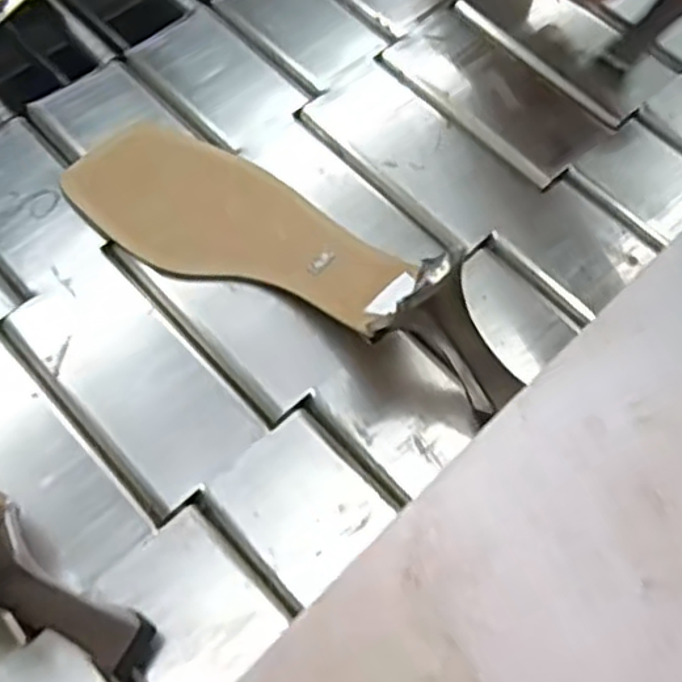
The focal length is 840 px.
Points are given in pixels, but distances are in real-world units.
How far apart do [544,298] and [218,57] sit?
0.743ft

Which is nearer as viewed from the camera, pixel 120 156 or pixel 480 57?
pixel 120 156

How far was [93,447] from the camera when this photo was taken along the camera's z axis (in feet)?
1.211

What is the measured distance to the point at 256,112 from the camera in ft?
1.497

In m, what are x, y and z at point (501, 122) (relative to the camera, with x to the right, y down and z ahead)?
(0.089, -0.122, 0.467)

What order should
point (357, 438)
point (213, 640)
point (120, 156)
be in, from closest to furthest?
point (213, 640), point (357, 438), point (120, 156)

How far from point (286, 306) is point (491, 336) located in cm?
9.9

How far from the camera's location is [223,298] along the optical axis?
15.83 inches

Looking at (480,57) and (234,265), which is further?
(480,57)

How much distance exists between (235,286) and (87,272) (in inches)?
2.85

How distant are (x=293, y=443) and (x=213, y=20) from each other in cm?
26.2

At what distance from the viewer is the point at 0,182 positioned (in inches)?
16.72

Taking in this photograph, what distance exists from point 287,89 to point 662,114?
0.213m

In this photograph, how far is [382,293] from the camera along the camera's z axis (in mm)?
381

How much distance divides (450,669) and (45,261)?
0.263 metres

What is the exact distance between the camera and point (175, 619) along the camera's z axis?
0.342 metres

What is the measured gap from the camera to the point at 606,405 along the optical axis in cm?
33.1

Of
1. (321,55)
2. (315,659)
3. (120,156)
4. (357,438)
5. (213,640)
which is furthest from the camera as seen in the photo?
(321,55)

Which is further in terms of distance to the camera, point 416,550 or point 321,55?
point 321,55

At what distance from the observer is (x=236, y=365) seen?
389mm

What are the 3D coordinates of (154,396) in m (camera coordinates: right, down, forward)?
(-0.085, 0.025, 0.381)

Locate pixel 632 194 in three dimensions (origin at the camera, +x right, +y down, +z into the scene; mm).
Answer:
(157, -79, 454)

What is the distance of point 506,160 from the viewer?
45.7 cm
